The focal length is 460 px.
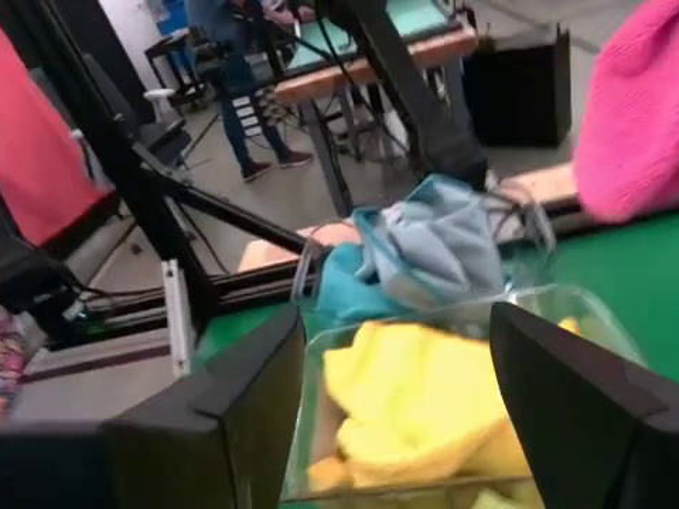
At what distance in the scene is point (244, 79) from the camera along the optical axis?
222.0 centimetres

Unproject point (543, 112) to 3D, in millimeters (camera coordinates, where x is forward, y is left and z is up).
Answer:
(2305, -1046, 726)

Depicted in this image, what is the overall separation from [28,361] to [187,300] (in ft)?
8.698

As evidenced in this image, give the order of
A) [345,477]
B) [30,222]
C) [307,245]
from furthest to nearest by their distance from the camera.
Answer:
[30,222] → [307,245] → [345,477]

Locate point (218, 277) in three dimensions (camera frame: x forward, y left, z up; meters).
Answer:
(0.721, 0.188, -0.037)

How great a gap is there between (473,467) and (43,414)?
2488 mm

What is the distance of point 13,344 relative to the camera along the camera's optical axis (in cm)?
271.8

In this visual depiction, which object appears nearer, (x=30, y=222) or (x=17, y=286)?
(x=17, y=286)

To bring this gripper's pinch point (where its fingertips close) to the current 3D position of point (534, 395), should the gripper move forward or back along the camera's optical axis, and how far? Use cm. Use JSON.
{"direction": "back", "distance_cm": 2.4}

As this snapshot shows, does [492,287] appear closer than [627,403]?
No

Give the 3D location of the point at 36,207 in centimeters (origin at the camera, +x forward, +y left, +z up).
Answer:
(329.6, 215.9, 33.6)

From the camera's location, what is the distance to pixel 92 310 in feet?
2.578

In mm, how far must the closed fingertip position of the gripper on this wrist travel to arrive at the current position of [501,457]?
195

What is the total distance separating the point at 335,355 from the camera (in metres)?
0.394

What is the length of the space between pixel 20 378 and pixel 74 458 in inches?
122.20

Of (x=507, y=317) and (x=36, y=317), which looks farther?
(x=36, y=317)

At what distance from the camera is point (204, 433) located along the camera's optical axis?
0.178 ft

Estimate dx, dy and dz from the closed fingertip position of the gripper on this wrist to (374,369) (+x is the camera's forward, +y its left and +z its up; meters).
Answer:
(0.242, -0.013, -0.070)

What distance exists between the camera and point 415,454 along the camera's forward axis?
262 mm

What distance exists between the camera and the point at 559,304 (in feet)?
1.296

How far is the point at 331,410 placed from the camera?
377 millimetres

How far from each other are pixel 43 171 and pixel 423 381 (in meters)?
3.806

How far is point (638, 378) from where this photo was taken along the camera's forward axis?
0.224 ft

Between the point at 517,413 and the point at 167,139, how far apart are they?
11.257 ft

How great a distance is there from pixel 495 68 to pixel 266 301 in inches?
83.84

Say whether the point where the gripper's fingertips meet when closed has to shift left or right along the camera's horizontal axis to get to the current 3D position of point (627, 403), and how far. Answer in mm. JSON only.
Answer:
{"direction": "right", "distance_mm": 26}

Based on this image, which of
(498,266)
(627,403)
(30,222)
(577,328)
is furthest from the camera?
(30,222)
